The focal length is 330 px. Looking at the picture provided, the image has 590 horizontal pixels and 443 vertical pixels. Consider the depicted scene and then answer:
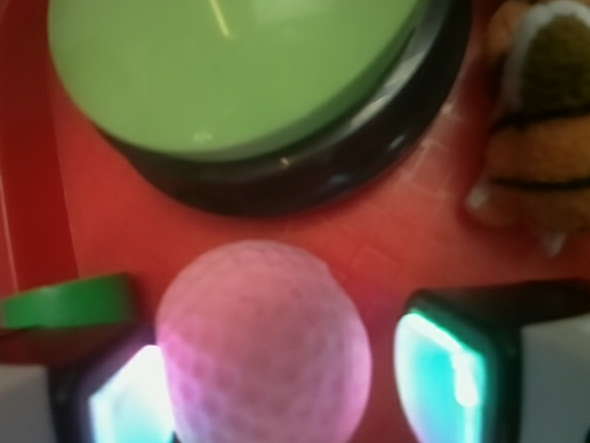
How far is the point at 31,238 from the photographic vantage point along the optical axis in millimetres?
85

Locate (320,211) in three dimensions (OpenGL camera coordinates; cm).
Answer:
(0.6, 0.2, -7.7)

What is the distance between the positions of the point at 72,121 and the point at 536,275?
12.6 centimetres

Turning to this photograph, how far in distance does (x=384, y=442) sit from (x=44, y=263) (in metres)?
0.098

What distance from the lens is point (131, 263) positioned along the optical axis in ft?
0.284

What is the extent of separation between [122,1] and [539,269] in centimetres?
9.5

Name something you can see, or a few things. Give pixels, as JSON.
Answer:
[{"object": "pink ball", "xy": [265, 351]}]

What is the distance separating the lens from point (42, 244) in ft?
0.283

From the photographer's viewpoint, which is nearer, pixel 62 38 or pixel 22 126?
pixel 62 38

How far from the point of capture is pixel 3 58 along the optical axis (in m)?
0.087

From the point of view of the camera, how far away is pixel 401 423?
0.236 ft

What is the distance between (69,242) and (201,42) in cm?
7.3

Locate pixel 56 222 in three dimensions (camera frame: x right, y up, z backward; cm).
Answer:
(-6.9, 0.0, -9.0)

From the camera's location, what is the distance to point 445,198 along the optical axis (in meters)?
0.071

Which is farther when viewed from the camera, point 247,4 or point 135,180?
point 135,180

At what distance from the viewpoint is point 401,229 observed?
0.072 m

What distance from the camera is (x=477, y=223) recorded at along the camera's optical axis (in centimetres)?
7.0
